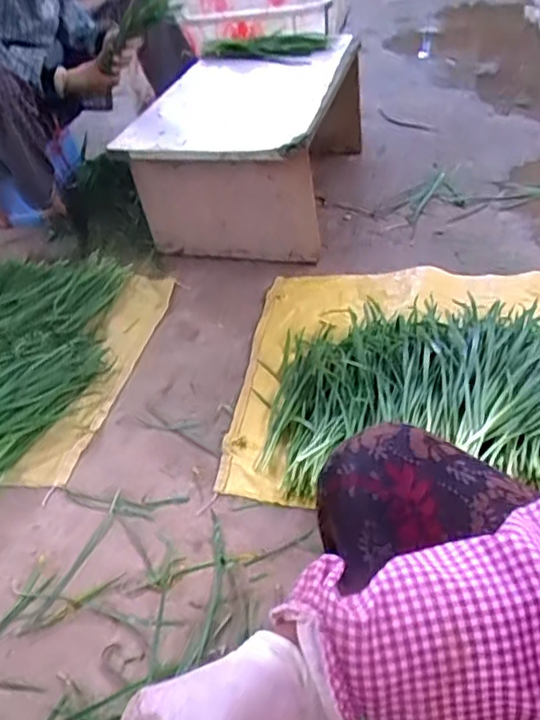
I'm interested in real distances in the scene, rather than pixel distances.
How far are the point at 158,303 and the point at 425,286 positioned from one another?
0.531 metres

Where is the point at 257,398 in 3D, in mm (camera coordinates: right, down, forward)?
(-21, 64, 1028)

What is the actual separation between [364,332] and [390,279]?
0.783 ft

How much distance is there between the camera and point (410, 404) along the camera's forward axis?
87.2 centimetres

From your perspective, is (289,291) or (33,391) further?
(289,291)

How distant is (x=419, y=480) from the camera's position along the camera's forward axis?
0.423 meters

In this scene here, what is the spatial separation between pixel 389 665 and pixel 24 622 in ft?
2.082

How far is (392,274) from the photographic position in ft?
4.116

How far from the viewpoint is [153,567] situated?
82.7 cm

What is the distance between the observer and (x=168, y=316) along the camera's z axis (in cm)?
121.4

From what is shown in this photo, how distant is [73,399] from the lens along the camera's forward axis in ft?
3.486

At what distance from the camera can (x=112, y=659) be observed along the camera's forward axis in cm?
73.5

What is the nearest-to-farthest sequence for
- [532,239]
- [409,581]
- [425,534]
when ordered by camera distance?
[409,581], [425,534], [532,239]

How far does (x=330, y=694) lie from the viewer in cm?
29.1

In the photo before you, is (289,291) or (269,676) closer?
(269,676)

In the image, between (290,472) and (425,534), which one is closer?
(425,534)

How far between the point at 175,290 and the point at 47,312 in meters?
0.261

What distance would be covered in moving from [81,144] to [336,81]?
71.6 cm

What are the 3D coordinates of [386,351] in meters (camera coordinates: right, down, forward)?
(0.184, -0.013, 0.975)

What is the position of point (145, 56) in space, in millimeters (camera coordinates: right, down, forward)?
(-304, -741, 1522)

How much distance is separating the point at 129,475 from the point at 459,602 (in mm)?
709

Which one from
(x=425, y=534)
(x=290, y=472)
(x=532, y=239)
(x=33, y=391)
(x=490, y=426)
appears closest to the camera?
(x=425, y=534)

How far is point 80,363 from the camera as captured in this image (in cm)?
109.4
